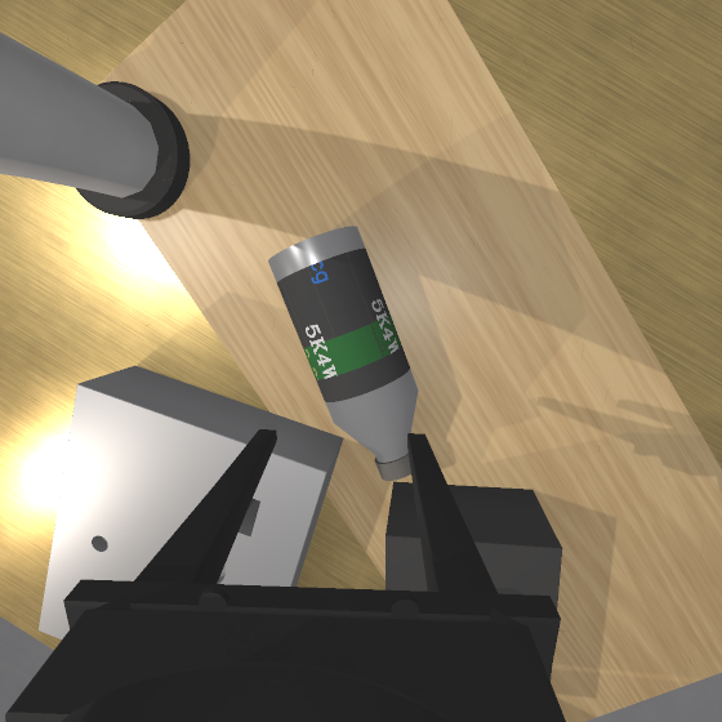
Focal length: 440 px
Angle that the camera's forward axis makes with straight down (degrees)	14 degrees
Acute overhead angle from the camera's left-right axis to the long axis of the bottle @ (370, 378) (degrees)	69 degrees
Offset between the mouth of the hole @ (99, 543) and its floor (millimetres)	10 mm
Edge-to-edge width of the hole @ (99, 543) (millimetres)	13 mm
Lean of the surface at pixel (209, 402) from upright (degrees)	0 degrees
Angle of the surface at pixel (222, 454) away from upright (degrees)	90 degrees
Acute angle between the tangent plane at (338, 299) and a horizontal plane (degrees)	16 degrees
